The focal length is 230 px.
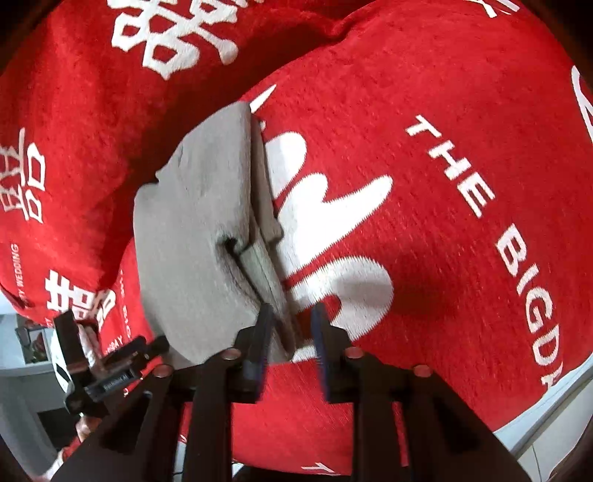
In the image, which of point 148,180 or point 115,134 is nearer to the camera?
point 115,134

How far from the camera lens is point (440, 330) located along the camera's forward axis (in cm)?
13.7

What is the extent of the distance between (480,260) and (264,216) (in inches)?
7.32

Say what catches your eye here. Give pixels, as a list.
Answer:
- pale floor [551, 428]

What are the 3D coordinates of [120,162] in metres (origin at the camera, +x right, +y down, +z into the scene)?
(-0.268, -0.137, 0.255)

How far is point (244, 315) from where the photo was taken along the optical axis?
176mm

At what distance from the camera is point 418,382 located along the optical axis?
6.4cm

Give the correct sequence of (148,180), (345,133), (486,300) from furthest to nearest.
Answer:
(148,180), (345,133), (486,300)

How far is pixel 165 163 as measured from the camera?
0.30 m

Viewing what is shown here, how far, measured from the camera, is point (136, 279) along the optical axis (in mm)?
400

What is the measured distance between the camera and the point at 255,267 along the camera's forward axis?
18.2 cm

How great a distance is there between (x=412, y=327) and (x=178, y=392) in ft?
0.51

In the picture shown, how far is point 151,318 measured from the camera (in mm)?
252

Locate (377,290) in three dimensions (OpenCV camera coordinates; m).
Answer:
(0.063, 0.030, 0.162)

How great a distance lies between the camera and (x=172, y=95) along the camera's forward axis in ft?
0.70

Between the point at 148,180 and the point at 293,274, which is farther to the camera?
the point at 148,180

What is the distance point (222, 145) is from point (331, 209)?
0.13 m
